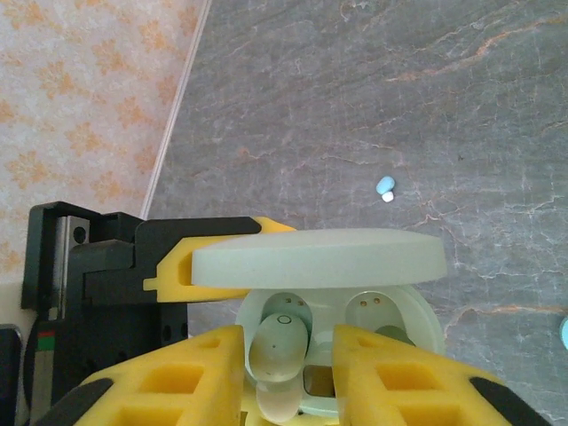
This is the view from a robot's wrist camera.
- closer: point column 512, row 124 or point column 26, row 94: Point column 512, row 124
- Distance (point column 138, row 296, point column 287, row 99): 41.7cm
- depth to point column 138, row 296: 10.0cm
- point column 19, row 84 distance from lens: 48.8cm
- greater camera distance (point column 522, row 25, point column 287, row 99): Point column 287, row 99
- d(point column 356, row 210, point column 19, row 84): 50.1cm
